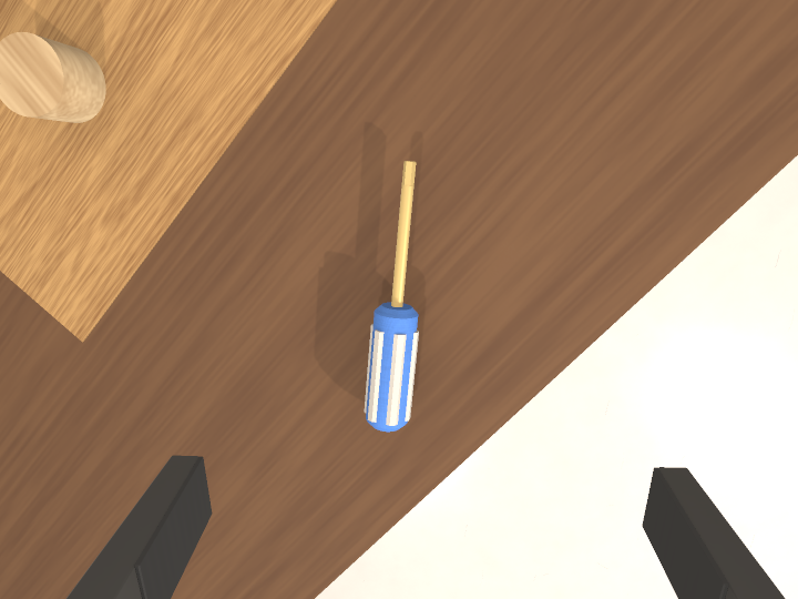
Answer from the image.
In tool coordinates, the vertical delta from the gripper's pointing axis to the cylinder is 76 millimeters up.
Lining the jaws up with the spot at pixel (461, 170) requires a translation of 16 millimeters right and 39 millimeters up.
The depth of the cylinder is 225 millimeters.
